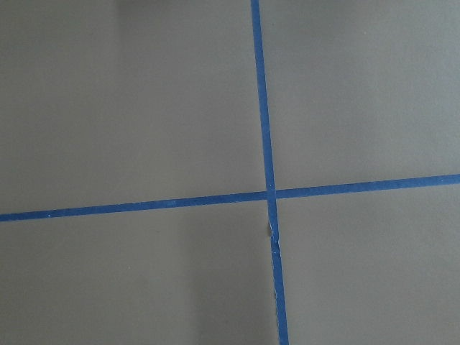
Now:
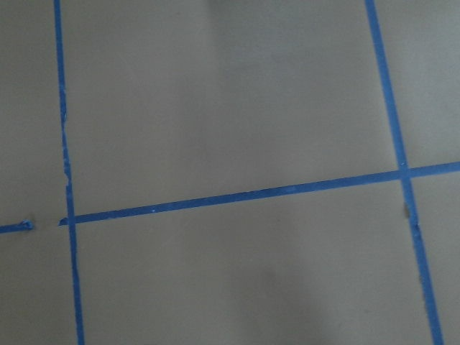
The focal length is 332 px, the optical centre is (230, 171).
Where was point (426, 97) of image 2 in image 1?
[296, 126]
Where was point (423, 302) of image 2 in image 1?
[277, 316]
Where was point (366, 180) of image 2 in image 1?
[238, 199]
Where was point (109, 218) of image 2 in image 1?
[9, 220]
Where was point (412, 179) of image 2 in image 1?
[277, 200]
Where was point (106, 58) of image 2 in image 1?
[23, 71]
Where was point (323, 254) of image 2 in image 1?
[193, 265]
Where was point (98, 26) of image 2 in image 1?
[20, 41]
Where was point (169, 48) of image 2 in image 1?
[79, 65]
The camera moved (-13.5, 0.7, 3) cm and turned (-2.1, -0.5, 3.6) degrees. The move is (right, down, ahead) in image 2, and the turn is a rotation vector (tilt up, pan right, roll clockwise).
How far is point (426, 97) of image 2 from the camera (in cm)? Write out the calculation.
In image 1: (296, 126)
Lens distortion: small
Without the rotation = (296, 126) rotated by (2.1, 0.5, -3.6) degrees = (296, 109)
Disparity in x = 296 - 426 = -130 px
Pixels from centre = 296 - 230 = 66 px
Depth = (focal length · move right - pixels from centre · move ahead) / disparity = (332 · (-13.5) - 66 · 3) / (-130) = (-4482 - 198) / (-130) = -4680 / (-130) = 36.0 cm
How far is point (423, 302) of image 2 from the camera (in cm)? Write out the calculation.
In image 1: (277, 316)
Lens distortion: small
Without the rotation = (277, 316) rotated by (2.1, 0.5, -3.6) degrees = (288, 299)
Disparity in x = 288 - 423 = -135 px
Pixels from centre = 288 - 230 = 58 px
Depth = (focal length · move right - pixels from centre · move ahead) / disparity = (332 · (-13.5) - 58 · 3) / (-135) = (-4482 - 174) / (-135) = -4656 / (-135) = 34.5 cm
